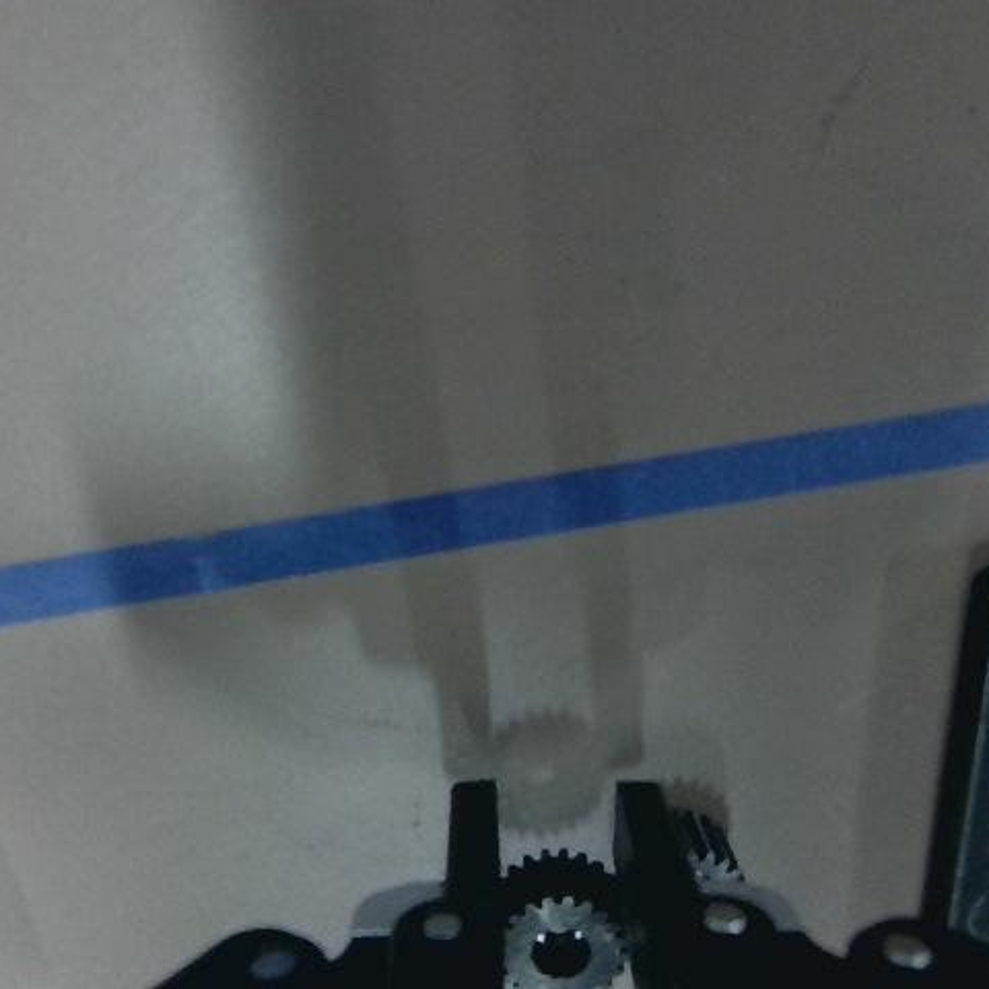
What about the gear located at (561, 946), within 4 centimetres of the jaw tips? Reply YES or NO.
YES

